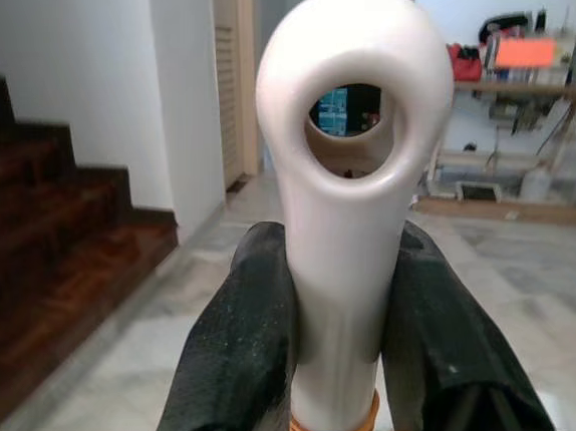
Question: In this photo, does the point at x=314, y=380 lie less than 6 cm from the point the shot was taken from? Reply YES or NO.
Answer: NO

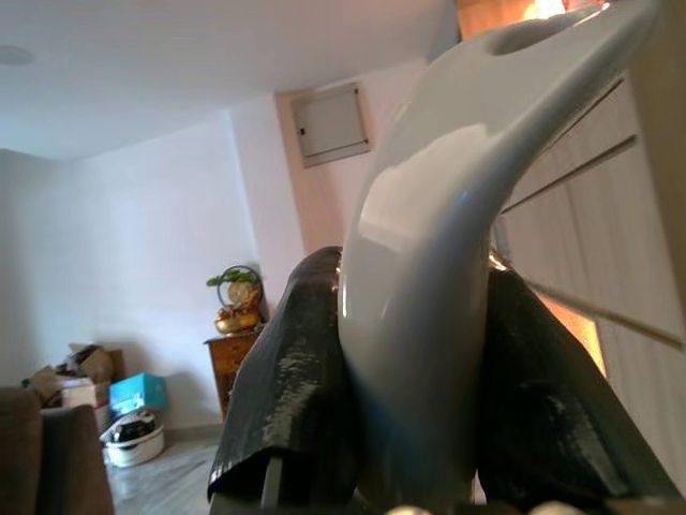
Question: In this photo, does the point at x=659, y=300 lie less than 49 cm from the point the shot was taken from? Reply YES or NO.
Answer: NO

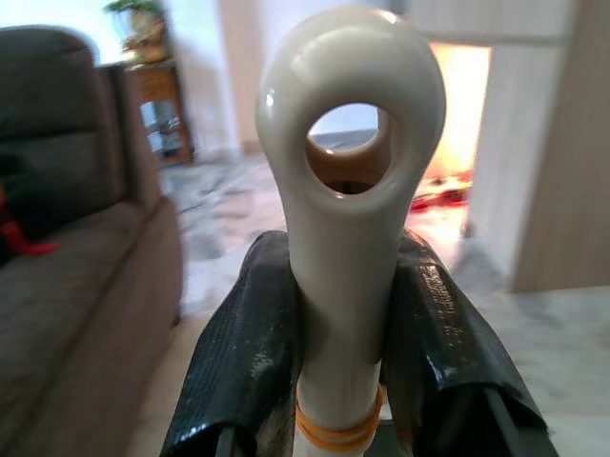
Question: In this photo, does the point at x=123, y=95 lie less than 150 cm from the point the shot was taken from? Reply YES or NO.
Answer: YES

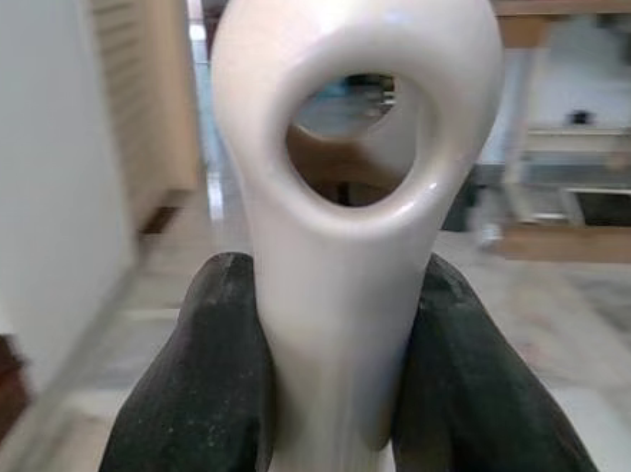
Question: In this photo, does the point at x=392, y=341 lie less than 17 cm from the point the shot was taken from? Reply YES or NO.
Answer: YES

